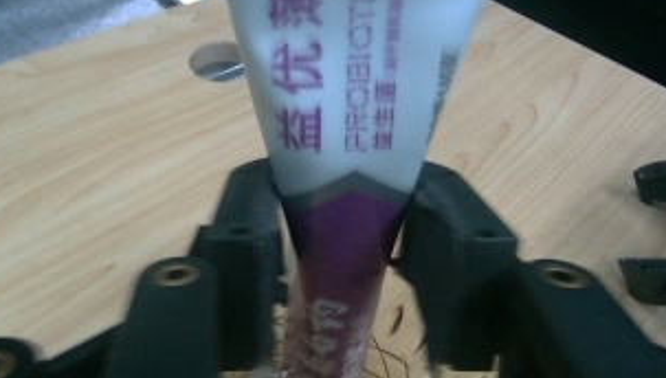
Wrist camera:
(1) What's the camera's distance to the spot at (379, 126)?
a. 0.042 metres
b. 0.083 metres
Solution: b
(2) What's the camera's distance to the white-and-purple tube @ (348, 86)?
a. 0.038 metres
b. 0.078 metres
c. 0.159 metres
Solution: b
(3) What's the camera's distance to the spot at (185, 229)?
a. 0.239 metres
b. 0.156 metres
Solution: a
(4) What's the camera's distance to the spot at (524, 319)?
a. 0.140 metres
b. 0.071 metres
Solution: b
(5) What's the camera's distance to the spot at (489, 354)?
a. 0.133 metres
b. 0.084 metres
Solution: b
(6) What's the camera's distance to the spot at (394, 370)?
a. 0.206 metres
b. 0.047 metres
c. 0.099 metres
Solution: a
(7) How far is the spot at (579, 20) from where the picture was taken?
a. 1.113 metres
b. 2.358 metres
c. 0.248 metres
d. 0.525 metres
Solution: a
(8) Could you estimate how far the spot at (423, 253) is from the camera?
a. 0.094 metres
b. 0.058 metres
Solution: a
